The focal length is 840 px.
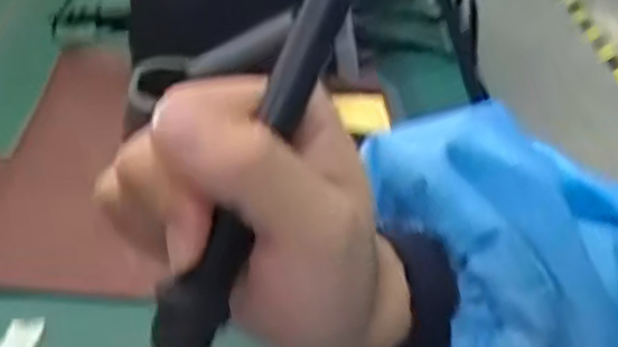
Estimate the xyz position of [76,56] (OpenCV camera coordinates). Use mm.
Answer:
(-160, -80, 573)

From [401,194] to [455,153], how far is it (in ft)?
0.093

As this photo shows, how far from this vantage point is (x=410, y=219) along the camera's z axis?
0.325 meters

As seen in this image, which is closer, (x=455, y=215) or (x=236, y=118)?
(x=236, y=118)

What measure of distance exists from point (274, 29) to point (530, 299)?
25.0 centimetres

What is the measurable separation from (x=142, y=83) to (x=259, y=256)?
0.284 metres

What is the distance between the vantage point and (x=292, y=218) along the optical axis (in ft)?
0.763

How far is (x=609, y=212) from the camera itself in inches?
14.99

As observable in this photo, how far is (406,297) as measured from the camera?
28.9 cm

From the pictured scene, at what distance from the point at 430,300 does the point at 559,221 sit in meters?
0.058

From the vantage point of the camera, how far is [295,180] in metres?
0.232

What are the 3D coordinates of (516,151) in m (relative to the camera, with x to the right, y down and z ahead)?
(0.077, -0.008, 0.322)

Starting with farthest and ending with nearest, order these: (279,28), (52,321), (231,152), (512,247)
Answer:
1. (279,28)
2. (52,321)
3. (512,247)
4. (231,152)

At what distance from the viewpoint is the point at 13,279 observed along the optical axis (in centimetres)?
52.5

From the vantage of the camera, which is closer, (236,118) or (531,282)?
(236,118)

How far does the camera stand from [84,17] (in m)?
0.578

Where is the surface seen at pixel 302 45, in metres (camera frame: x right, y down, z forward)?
(-0.002, -0.035, 0.235)

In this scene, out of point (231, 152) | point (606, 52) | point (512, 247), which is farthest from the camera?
point (606, 52)

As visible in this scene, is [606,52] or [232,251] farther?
[606,52]

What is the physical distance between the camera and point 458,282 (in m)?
0.300

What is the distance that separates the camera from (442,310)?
0.305m

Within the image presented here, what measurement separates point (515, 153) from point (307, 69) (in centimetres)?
11.4

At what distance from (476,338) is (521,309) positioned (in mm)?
22
